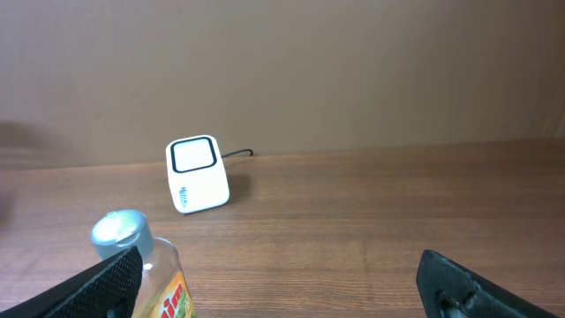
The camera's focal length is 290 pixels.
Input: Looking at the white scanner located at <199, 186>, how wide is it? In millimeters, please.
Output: 87mm or so.
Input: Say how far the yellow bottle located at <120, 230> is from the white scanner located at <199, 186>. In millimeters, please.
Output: My estimate is 284mm.
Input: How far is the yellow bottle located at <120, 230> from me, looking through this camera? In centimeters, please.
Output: Approximately 16.8cm.
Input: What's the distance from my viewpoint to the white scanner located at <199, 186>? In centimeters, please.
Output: That's 45.0cm.
